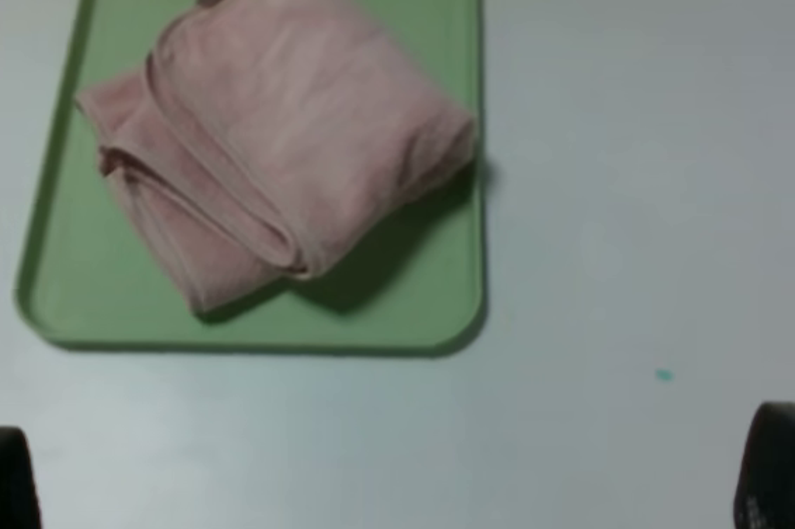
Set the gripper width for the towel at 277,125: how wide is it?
180 mm, roughly.

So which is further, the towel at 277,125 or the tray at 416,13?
I'd go with the tray.

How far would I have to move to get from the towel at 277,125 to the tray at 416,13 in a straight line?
I'd say 151 mm.

